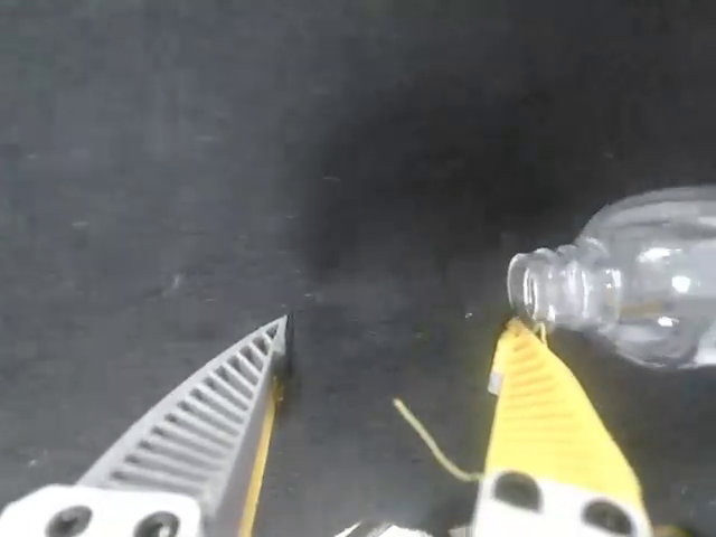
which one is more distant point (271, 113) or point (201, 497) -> point (271, 113)
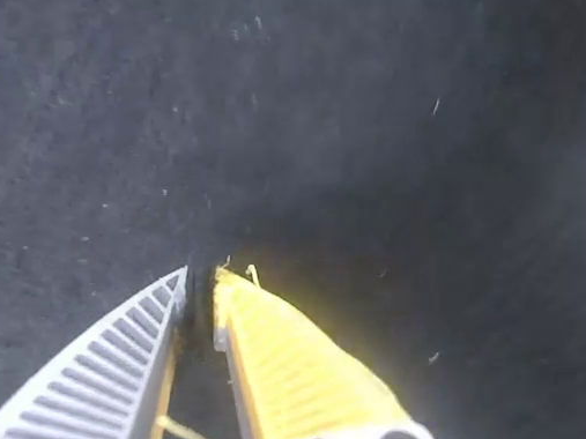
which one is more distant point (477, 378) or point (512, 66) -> point (477, 378)
